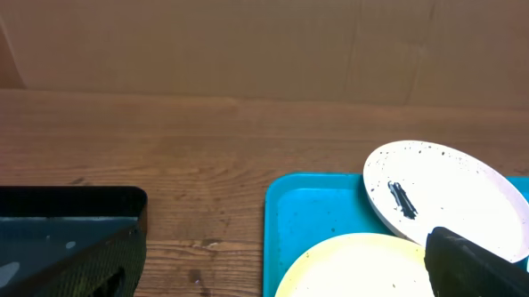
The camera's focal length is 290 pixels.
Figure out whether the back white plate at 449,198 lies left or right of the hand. right
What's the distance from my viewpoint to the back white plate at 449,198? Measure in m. 0.350 metres
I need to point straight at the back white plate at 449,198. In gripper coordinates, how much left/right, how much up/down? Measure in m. right: 0.199 metres and down: 0.148 metres
